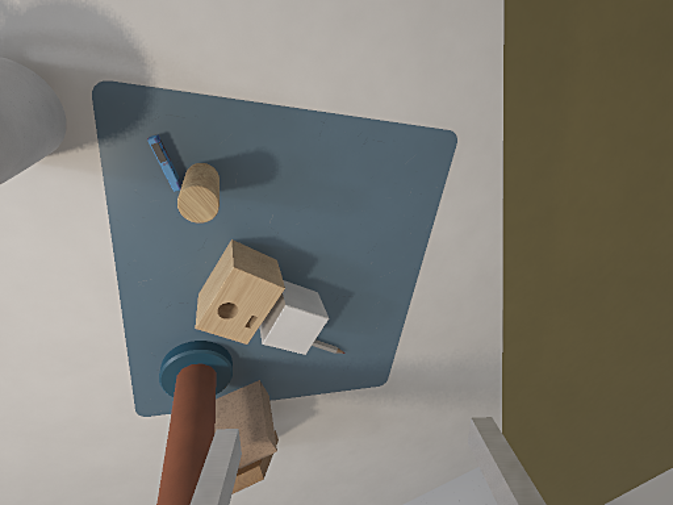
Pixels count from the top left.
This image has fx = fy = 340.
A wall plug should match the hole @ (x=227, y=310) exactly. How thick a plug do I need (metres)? 0.021
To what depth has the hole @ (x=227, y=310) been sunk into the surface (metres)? 0.027
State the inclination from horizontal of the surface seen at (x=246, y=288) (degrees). 0
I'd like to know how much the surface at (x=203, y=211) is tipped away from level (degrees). 0
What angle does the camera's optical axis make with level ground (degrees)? 58
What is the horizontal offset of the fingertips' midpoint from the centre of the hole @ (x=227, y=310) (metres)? 0.132
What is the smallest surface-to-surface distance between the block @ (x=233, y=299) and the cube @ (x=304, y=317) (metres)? 0.015
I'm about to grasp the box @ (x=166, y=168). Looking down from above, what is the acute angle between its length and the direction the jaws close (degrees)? 76
